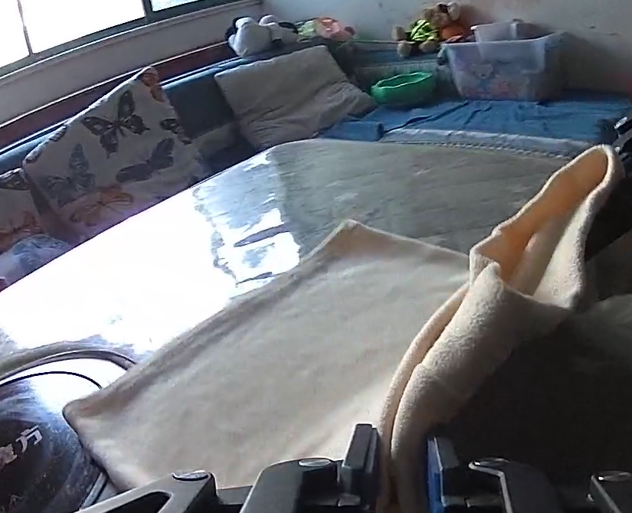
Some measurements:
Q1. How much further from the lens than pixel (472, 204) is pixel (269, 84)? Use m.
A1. 1.79 metres.

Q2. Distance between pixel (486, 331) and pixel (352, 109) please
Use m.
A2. 2.25 metres.

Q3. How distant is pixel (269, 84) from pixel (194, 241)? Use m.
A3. 1.85 metres.

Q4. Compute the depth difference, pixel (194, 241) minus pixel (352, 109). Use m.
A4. -1.73 metres.

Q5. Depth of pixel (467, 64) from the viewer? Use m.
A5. 2.09 metres.

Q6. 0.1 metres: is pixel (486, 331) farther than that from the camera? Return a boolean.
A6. True

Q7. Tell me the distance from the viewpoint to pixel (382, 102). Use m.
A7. 2.30 metres.

